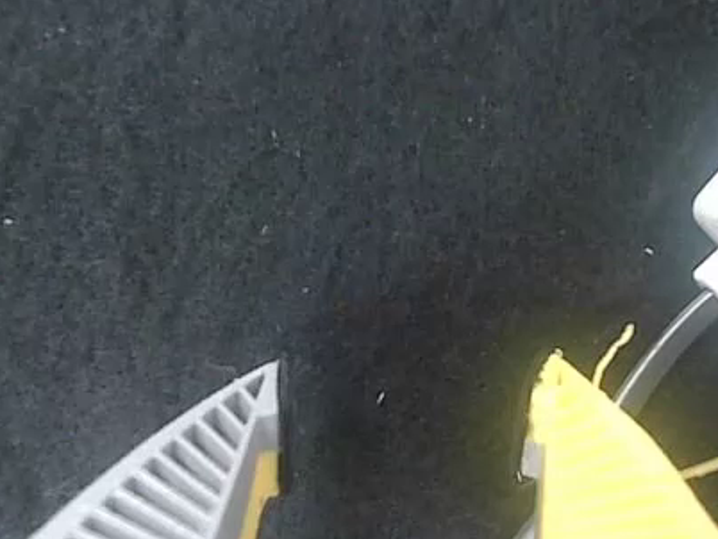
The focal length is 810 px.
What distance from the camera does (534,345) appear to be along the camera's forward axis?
14.1 cm

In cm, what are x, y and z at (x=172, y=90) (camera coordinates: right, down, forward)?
(-3.2, -3.0, 13.9)

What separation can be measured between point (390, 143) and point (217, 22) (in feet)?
0.117

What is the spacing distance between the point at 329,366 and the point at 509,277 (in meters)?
0.035

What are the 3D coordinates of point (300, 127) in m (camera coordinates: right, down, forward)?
(-0.010, -0.024, 0.139)

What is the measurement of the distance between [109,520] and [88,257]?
2.35 inches

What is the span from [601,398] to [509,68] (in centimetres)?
6.0

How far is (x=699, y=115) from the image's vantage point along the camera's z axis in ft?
0.462

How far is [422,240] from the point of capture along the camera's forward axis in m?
0.140

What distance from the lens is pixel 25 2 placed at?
0.138m

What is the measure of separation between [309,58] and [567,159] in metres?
0.048

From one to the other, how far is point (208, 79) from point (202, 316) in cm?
4.0

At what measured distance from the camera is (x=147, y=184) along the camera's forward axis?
0.139 metres

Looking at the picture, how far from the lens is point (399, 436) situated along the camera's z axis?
14.1 centimetres

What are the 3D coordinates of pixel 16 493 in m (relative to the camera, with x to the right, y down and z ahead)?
(-0.058, 0.038, 0.140)

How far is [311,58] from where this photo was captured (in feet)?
0.456

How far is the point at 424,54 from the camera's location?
0.457ft

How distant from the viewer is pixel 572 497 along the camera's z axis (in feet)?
0.316
